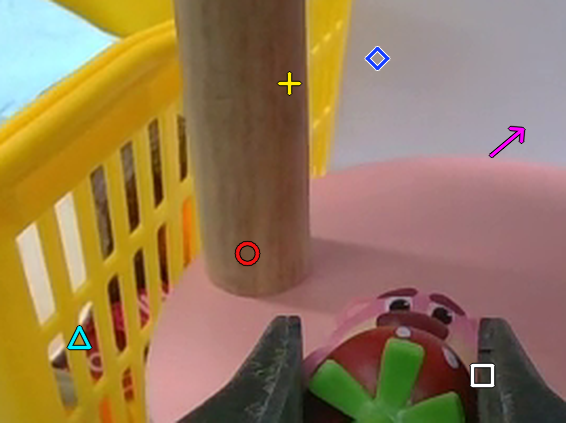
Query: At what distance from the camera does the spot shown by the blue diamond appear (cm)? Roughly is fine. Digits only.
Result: 56
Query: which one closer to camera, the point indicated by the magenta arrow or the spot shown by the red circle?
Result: spot shown by the red circle
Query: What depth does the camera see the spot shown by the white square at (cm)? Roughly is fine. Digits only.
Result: 11
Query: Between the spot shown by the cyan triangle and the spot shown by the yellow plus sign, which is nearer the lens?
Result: spot shown by the yellow plus sign
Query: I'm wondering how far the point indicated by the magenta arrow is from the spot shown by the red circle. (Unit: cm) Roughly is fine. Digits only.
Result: 38
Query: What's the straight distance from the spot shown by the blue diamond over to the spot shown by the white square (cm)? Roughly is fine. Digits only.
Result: 47
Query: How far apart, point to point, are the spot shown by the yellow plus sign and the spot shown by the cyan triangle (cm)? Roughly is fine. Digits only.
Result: 13
